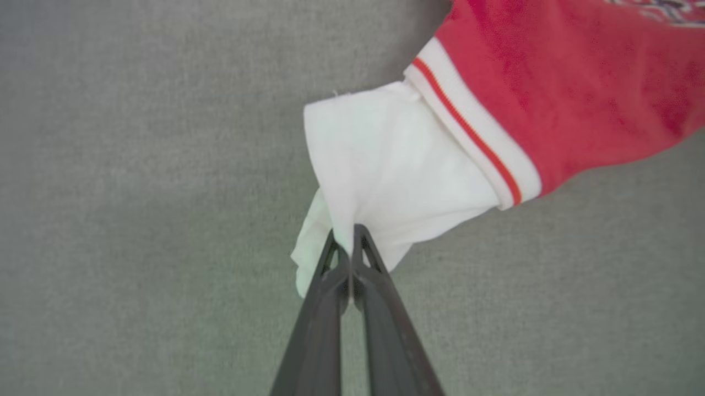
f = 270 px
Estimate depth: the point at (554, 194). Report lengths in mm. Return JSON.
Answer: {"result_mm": 139}
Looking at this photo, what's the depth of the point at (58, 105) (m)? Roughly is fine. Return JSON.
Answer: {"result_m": 0.15}
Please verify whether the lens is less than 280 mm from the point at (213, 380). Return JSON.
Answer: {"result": true}
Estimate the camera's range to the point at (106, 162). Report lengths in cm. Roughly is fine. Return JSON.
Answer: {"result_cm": 14}
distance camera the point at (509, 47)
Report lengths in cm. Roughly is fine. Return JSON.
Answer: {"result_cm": 12}
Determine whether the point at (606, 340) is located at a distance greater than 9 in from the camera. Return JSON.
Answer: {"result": false}
